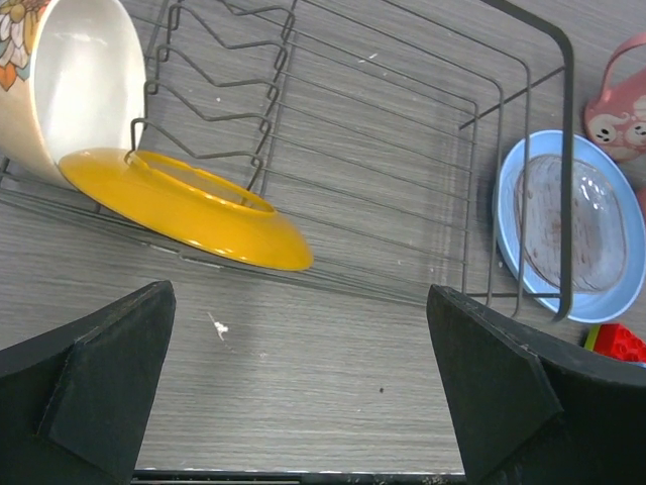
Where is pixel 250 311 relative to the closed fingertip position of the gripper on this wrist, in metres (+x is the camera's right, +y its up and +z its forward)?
(-0.047, -0.035, 0.186)

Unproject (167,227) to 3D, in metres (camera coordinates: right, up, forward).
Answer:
(-0.068, 0.006, 0.187)

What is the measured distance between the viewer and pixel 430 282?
0.399 metres

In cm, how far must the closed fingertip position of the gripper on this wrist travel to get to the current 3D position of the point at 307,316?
20.6

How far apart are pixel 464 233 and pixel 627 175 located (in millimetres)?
261

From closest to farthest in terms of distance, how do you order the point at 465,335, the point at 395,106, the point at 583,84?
the point at 465,335 → the point at 395,106 → the point at 583,84

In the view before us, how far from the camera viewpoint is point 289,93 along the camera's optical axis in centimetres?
38.8

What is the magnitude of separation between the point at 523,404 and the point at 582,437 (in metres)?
0.018

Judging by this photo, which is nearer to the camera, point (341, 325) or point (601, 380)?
point (601, 380)

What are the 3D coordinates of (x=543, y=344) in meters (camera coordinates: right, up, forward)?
(0.046, -0.021, 0.093)

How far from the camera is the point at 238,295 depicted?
33.4cm

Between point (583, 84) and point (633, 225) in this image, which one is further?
point (583, 84)

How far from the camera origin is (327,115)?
0.397 meters

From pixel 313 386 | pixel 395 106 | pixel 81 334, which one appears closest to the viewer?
pixel 81 334

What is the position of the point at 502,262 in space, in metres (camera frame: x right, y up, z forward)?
(0.175, -0.019, 0.434)

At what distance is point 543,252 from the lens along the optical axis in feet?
1.487

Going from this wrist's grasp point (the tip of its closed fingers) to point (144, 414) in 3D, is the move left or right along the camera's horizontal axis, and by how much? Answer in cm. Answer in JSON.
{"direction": "left", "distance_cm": 4.2}

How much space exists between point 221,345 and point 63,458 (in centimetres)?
24.5

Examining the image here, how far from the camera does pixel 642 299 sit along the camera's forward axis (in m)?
0.496

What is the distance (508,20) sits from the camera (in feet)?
1.686

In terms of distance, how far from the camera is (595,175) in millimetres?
480

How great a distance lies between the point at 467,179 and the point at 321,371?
24.0cm

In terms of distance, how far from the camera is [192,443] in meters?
0.302

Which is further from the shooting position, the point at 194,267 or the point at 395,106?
the point at 395,106

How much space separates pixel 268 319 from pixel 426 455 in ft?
0.573

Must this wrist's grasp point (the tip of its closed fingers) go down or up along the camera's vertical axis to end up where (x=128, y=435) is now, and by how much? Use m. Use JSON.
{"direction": "down", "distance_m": 0.032}
